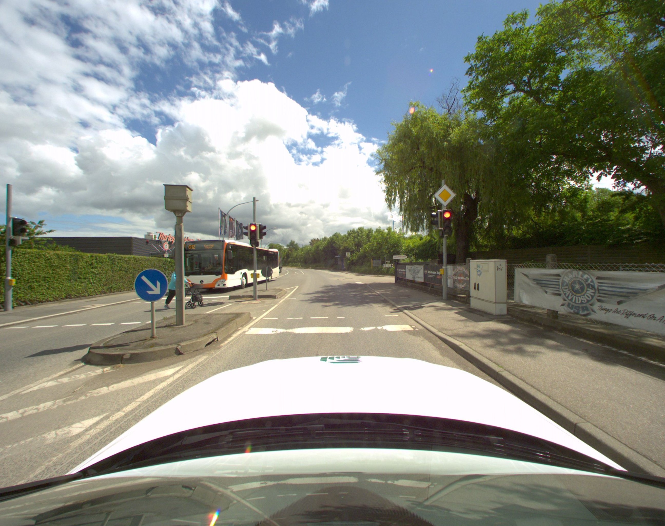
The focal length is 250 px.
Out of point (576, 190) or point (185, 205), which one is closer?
point (185, 205)

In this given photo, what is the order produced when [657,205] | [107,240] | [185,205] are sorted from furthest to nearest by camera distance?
[107,240] > [657,205] > [185,205]

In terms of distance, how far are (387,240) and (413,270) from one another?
74.7 ft

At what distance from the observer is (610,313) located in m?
3.89

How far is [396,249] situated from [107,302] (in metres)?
31.6

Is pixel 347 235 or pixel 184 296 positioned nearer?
pixel 184 296

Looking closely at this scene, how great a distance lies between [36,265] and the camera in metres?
9.36

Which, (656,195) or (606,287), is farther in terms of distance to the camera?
(656,195)

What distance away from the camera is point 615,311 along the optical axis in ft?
12.5

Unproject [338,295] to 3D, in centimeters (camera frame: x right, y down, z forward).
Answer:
(4, 155, 1155)

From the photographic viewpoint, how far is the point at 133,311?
28.6 ft

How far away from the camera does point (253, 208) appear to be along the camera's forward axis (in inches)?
409

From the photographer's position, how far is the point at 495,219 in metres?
16.3

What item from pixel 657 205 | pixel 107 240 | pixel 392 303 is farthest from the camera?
pixel 107 240

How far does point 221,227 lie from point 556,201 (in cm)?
3137

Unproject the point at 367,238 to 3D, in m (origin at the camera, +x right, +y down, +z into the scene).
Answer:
(4.97, -3.68, 41.30)

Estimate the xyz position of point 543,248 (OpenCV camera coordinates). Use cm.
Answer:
(1283, -81, 1546)

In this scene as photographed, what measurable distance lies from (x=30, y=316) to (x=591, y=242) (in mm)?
23898

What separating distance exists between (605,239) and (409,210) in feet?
32.8

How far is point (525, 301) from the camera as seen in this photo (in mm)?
5579

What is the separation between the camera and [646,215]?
10833mm

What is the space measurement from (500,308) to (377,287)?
8.24 meters

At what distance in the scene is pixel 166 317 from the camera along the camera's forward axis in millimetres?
7158
